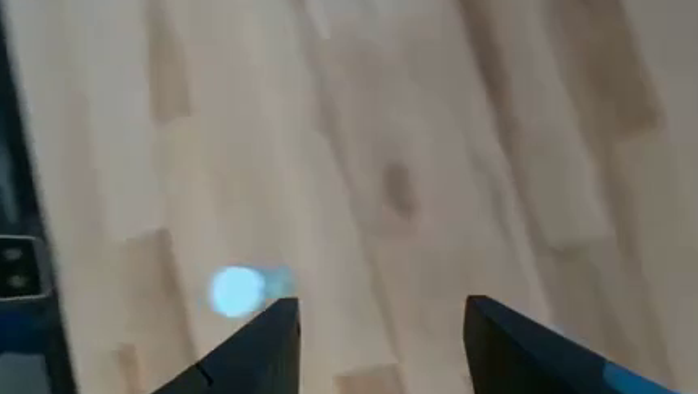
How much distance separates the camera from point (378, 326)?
1.035ft

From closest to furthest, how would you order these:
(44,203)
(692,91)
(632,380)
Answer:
(632,380)
(692,91)
(44,203)

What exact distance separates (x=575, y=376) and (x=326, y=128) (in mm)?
279

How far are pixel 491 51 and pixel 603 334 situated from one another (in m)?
0.176

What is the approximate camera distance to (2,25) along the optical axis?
39.9cm

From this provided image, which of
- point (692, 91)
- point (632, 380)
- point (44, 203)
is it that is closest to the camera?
point (632, 380)

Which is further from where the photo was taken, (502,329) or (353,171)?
(353,171)

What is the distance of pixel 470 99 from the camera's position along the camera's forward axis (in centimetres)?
32.0

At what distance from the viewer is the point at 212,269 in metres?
0.341

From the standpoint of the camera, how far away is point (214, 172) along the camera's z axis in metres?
0.348

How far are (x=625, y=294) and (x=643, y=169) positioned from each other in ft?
0.232

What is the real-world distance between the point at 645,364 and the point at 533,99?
16.1 cm

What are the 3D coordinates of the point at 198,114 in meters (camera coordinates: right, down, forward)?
(-0.102, -0.055, 0.356)

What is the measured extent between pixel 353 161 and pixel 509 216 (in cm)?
9.9

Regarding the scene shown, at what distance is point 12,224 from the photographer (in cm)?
37.0

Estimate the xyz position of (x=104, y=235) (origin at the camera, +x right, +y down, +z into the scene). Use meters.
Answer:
(-0.170, 0.027, 0.360)

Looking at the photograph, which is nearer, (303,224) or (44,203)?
(303,224)

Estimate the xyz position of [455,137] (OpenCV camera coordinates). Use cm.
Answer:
(6.4, -3.6, 31.9)

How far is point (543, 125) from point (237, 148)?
7.51 inches

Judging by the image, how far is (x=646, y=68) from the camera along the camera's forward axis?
0.991ft

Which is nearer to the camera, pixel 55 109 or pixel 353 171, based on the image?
pixel 353 171

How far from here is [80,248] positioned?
0.362 meters

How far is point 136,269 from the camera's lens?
13.85 inches
